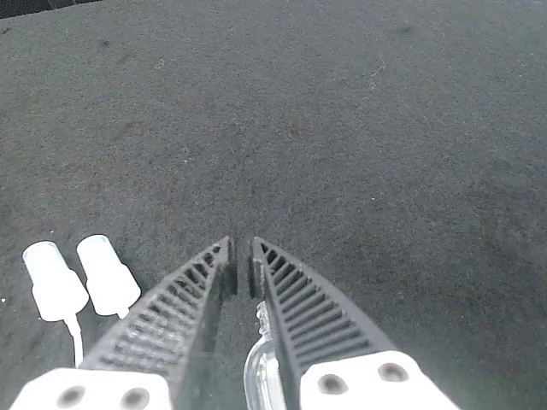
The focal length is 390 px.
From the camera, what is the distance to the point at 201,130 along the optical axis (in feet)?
0.890

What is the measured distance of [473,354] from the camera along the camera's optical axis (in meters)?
0.184

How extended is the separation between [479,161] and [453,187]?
27 mm

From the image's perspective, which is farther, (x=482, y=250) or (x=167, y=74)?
(x=167, y=74)

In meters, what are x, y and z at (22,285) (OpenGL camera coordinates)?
(-0.141, -0.049, -0.223)

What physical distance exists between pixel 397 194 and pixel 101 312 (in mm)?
177

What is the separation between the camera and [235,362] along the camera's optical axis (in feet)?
0.628

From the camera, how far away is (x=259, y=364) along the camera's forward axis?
16.9 cm

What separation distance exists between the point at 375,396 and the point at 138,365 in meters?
0.048

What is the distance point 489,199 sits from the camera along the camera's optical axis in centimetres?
22.4

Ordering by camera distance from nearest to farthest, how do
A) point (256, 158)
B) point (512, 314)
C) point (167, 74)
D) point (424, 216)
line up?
point (512, 314), point (424, 216), point (256, 158), point (167, 74)

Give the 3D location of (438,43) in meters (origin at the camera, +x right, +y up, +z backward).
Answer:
(0.128, 0.118, -0.293)

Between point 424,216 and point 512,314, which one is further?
point 424,216

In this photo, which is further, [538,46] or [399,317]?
[538,46]

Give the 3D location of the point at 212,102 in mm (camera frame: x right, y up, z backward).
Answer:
(-41, 72, -284)

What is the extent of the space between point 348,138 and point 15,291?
22.0 cm

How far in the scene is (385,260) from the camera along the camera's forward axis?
0.211m

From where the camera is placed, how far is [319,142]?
25.6cm

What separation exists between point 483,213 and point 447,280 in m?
0.047

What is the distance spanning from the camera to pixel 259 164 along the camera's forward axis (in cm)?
25.1

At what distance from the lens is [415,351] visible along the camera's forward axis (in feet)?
0.613

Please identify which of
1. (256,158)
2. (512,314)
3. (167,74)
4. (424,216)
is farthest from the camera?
(167,74)

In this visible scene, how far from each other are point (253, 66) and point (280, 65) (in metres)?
0.021
